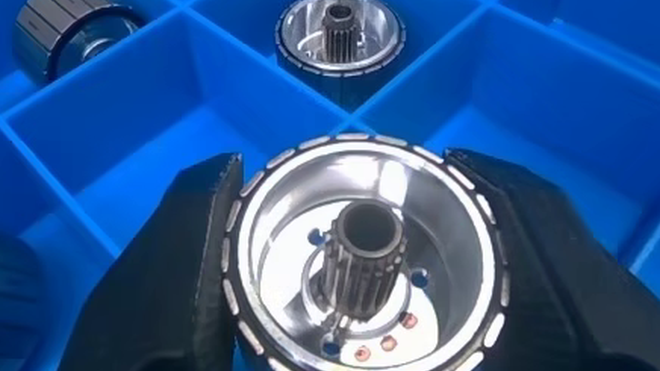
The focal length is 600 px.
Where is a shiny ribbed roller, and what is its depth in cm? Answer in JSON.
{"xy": [362, 276], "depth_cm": 7.7}
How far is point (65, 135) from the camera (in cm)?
15.1
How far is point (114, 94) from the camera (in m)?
0.156
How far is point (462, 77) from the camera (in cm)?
16.2
